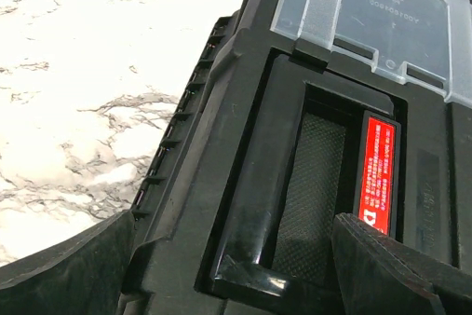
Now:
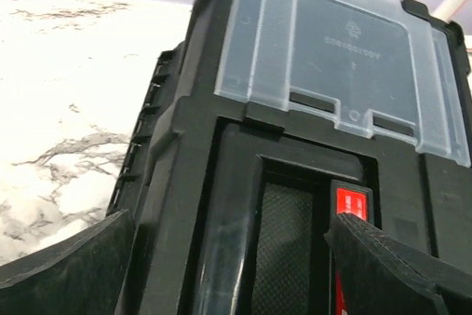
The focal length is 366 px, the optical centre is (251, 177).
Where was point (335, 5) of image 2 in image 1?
out of view
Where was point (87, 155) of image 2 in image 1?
[141, 110]
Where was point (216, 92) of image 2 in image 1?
[271, 29]
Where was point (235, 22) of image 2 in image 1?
out of view
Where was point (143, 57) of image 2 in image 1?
[198, 32]
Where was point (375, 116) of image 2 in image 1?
[409, 67]
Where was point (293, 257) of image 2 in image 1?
[325, 171]
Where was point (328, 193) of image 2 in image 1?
[360, 121]
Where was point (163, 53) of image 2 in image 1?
[220, 19]
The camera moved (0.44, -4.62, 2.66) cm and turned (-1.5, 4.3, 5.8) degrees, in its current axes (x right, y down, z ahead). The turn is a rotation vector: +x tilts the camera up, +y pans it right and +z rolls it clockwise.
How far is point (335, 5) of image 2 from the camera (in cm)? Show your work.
In image 1: out of view, so can't triangulate
Estimated depth: about 21.7 cm
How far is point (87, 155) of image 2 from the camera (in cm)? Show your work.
In image 1: (141, 110)
Lens distortion: small
With the camera's turn undone = (141, 110) rotated by (1.5, -4.3, -5.8) degrees = (103, 111)
Parallax in y = 111 - 155 = -44 px
Pixels from centre = 111 - 177 = -66 px
Depth = (focal length * move down - pixels from centre * move ahead) / parallax = (366 * (-4.62) - (-66) * 2.66) / (-44) = (-1690.92 - (-175.56)) / (-44) = -1515.36 / (-44) = 34.4 cm
